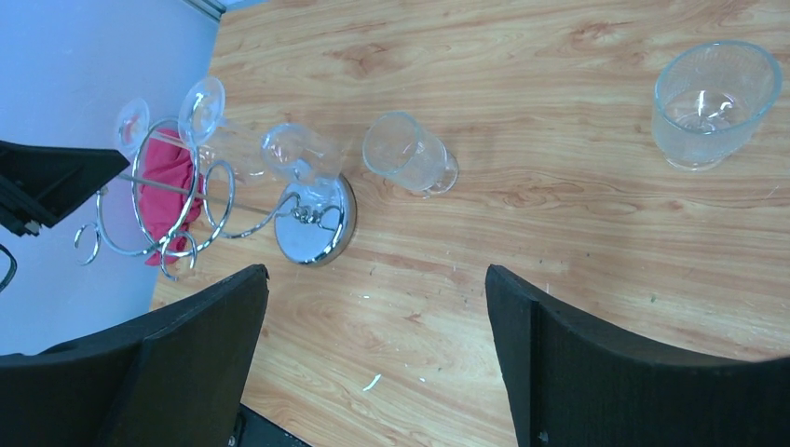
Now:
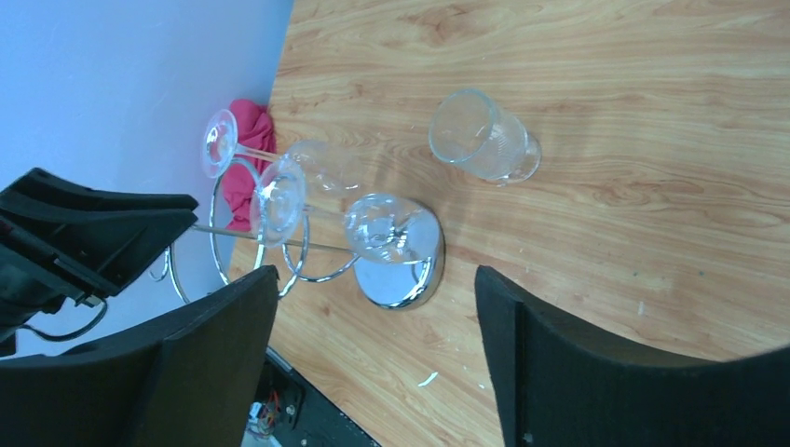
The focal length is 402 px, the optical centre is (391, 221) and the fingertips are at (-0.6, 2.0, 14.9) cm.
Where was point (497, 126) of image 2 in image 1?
[422, 143]
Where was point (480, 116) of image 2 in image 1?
[406, 135]
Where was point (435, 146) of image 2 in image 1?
[369, 161]
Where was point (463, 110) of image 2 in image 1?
[392, 129]
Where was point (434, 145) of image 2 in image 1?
[368, 160]
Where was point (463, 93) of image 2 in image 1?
[392, 115]
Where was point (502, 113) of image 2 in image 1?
[425, 132]
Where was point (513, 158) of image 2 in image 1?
[436, 171]
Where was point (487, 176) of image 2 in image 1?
[415, 187]
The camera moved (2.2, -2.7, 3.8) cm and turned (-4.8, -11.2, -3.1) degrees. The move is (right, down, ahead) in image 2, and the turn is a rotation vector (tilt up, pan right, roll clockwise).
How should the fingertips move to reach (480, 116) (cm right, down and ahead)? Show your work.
Same point in image 1: (406, 135)
Lens distortion: small
With the camera's turn undone = (406, 135) rotated by (4.8, 11.2, 3.1) degrees = (493, 99)
Shift in y = 99 - 116 = -17 px
Pixels from centre = 99 - 221 = -122 px
Depth = (focal length × move down - pixels from centre × move ahead) / shift = (402 × (-2.7) - (-122) × 3.8) / (-17) = (-1085.4 - (-463.6)) / (-17) = -621.8 / (-17) = 36.6 cm
Right of the camera = (x - centre x) × depth / focal length = (480 - 391) × 36.6 / 402 = 8.1 cm
Down from the camera = (y - centre y) × depth / focal length = (116 - 221) × 36.6 / 402 = -9.6 cm
Offset = (right, down, depth) - fingertips = (8.1, -9.6, 36.6) - (-0.6, 2.0, 14.9) = (8.7, -11.6, 21.7) cm
Between the fingers? no
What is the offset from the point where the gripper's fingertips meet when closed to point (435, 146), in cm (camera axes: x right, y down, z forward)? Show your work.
Same point in image 1: (369, 161)
Lens distortion: small
With the camera's turn undone = (369, 161) rotated by (4.8, 11.2, 3.1) degrees = (453, 126)
Shift in y = 126 - 146 = -20 px
Pixels from centre = 126 - 221 = -95 px
Depth = (focal length × move down - pixels from centre × move ahead) / shift = (402 × (-2.7) - (-95) × 3.8) / (-20) = (-1085.4 - (-361)) / (-20) = -724.4 / (-20) = 36.2 cm
Right of the camera = (x - centre x) × depth / focal length = (435 - 391) × 36.2 / 402 = 4.0 cm
Down from the camera = (y - centre y) × depth / focal length = (146 - 221) × 36.2 / 402 = -6.8 cm
Offset = (right, down, depth) - fingertips = (4.0, -6.8, 36.2) - (-0.6, 2.0, 14.9) = (4.6, -8.8, 21.3) cm
Between the fingers? no
